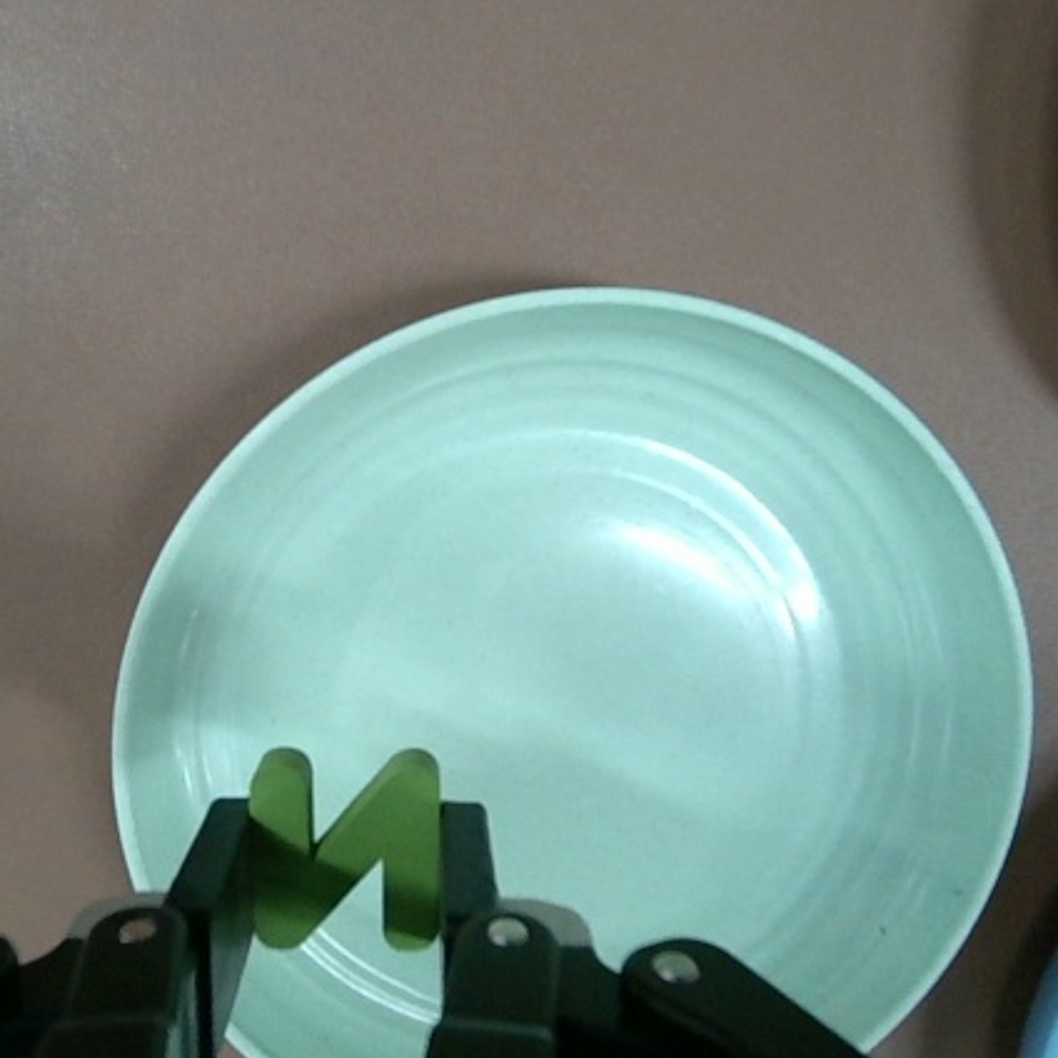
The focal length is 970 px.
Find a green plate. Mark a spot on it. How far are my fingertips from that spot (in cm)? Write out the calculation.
Where the fingertips would meet: pixel (346, 885), depth ≈ 16.4 cm
Green plate: pixel (674, 560), depth ≈ 22.1 cm
Ahead = object depth - fingertip depth = 22.1 - 16.4 = 5.7 cm
Right of the fingertips ≈ 7.2 cm
Down from the fingertips ≈ -5.3 cm
Straight-line distance = √(ahead² + right² + down²) = √(5.7² + 7.2² + (-5.3)²) = 10.6 cm
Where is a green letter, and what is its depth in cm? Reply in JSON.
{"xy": [343, 839], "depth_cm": 15.0}
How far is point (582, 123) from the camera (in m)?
0.21
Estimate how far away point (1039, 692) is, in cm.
23.8
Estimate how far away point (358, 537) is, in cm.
21.4
